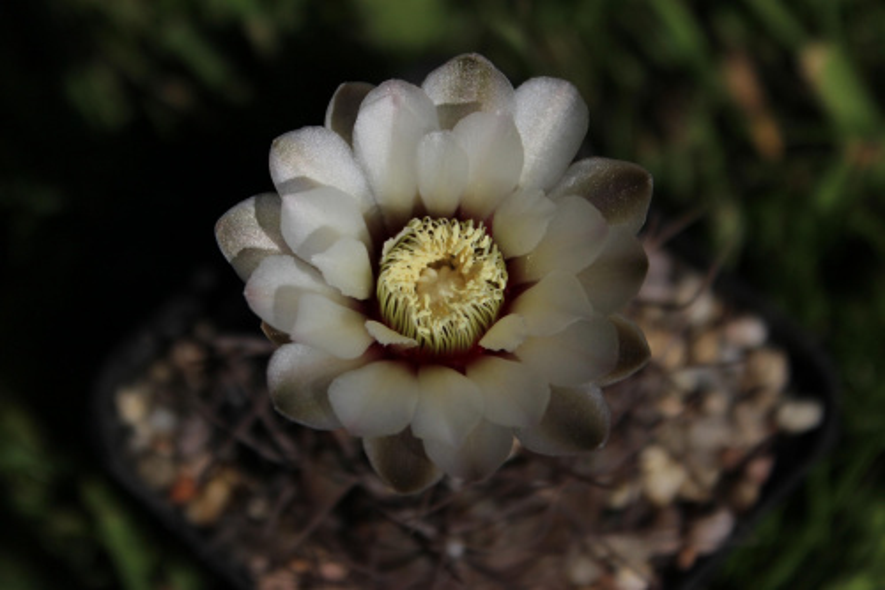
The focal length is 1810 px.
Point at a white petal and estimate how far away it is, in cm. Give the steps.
Location: (393, 144)
Edge pixels: (390, 225), (395, 80)
Size in the image = sqrt((395 - 390)**2 + (225 - 80)**2) = 145 px
Real size ~ 1.5 cm
Depth = focal length * real size / size in the image = 1810 * 1.5 / 145 = 18.7 cm
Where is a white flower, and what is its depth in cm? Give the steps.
Location: (446, 271)
Edge pixels: (351, 84), (538, 452)
Size in the image = sqrt((538 - 351)**2 + (452 - 84)**2) = 413 px
Real size ~ 4.2 cm
Depth = focal length * real size / size in the image = 1810 * 4.2 / 413 = 18.4 cm
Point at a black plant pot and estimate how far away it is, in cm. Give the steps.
Location: (238, 321)
Edge pixels: (94, 401), (832, 427)
Size in the image = sqrt((832 - 94)**2 + (427 - 401)**2) = 738 px
Real size ~ 10.5 cm
Depth = focal length * real size / size in the image = 1810 * 10.5 / 738 = 25.8 cm
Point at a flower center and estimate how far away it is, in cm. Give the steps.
Location: (441, 284)
Edge pixels: (439, 220), (443, 353)
Size in the image = sqrt((443 - 439)**2 + (353 - 220)**2) = 133 px
Real size ~ 1.4 cm
Depth = focal length * real size / size in the image = 1810 * 1.4 / 133 = 19.1 cm
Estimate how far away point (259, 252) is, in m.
0.185
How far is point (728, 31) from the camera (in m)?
0.314
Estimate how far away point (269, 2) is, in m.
0.303
